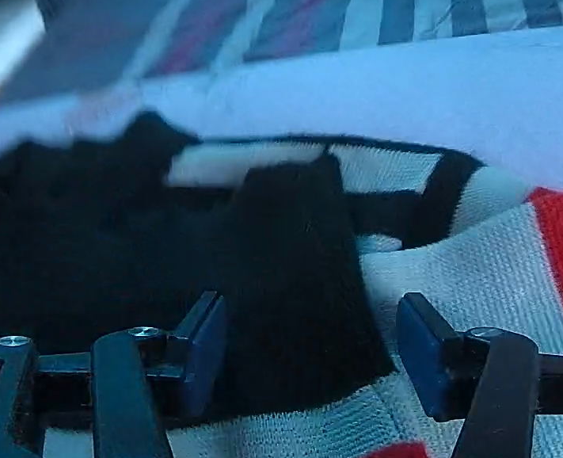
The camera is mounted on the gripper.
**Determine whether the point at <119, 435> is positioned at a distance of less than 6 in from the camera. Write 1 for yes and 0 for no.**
1

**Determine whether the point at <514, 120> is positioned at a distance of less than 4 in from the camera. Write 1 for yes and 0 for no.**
0

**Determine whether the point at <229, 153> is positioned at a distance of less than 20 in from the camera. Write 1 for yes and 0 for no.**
1

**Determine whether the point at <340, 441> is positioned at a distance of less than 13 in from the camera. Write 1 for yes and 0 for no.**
1

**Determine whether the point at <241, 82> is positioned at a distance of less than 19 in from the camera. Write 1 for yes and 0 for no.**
1

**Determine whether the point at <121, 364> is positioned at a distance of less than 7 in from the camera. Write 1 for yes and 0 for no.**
1

